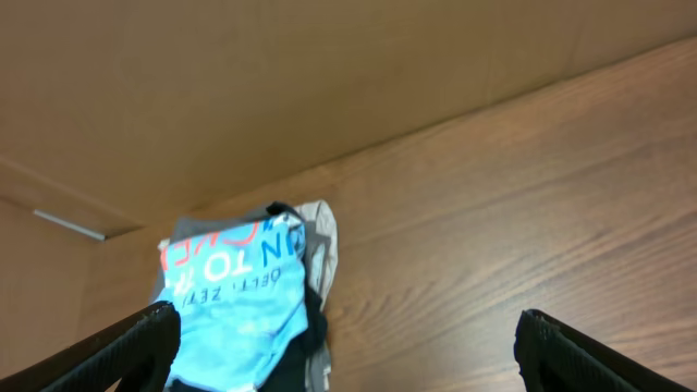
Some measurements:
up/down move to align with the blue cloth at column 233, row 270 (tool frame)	7.8in down
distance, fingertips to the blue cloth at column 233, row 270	14.5in
